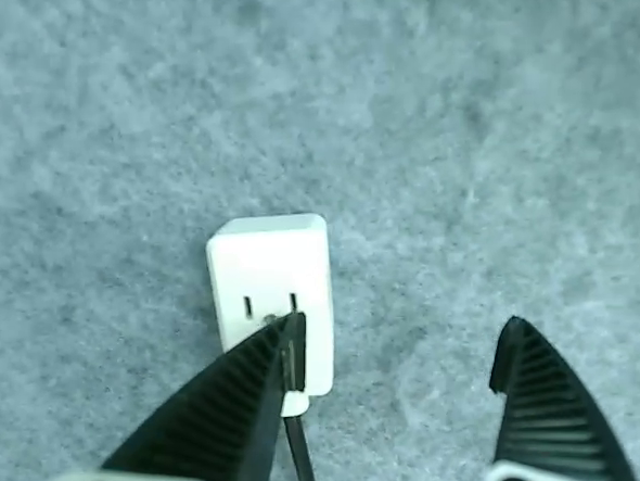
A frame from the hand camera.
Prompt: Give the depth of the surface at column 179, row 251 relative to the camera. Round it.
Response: That's 14 centimetres.

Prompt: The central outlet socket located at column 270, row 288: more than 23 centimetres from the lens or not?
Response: nope

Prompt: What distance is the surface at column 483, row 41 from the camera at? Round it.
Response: That's 12 centimetres.

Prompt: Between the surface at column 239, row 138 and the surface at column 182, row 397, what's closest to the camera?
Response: That would be the surface at column 182, row 397.

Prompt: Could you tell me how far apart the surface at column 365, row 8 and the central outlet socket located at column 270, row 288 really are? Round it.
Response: Just about 7 centimetres.

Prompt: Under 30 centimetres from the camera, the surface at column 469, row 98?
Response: yep

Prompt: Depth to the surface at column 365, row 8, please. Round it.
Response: Roughly 12 centimetres from the viewpoint.

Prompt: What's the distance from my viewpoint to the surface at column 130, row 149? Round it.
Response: That's 13 centimetres.

